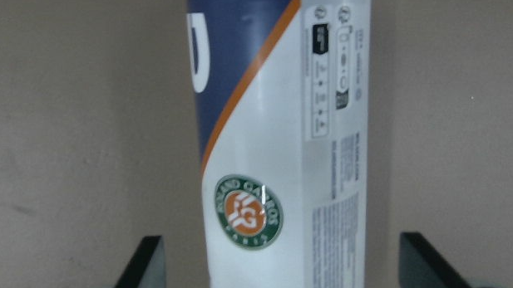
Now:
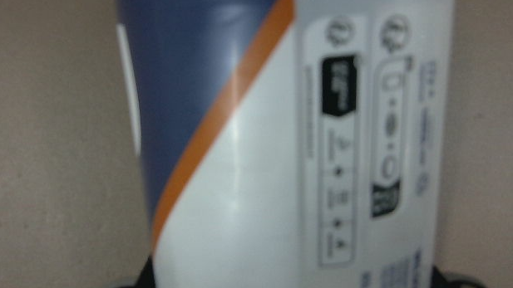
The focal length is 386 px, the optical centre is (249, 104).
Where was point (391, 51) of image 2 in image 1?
[342, 22]
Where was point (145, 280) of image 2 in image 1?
on the gripper
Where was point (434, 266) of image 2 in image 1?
on the gripper
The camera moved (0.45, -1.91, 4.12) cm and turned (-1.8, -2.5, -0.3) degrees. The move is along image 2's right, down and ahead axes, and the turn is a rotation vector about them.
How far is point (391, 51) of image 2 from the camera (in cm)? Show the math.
In image 1: (342, 22)
Lens distortion: small
Corrected for the turn = (342, 22) rotated by (1.8, 2.5, 0.3) degrees = (361, 9)
Shift in y = 9 − 51 = -42 px
Pixels from centre = 9 − 104 = -95 px
Depth = (focal length × move down − pixels from centre × move ahead) ÷ shift = (386 × (-1.91) − (-95) × 4.12) ÷ (-42) = (-737.26 − (-391.4)) ÷ (-42) = -345.86 ÷ (-42) = 8.2 cm
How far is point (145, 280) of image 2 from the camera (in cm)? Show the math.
In image 1: it moves with the camera, so can't triangulate
Estimated depth ≈ 11.5 cm
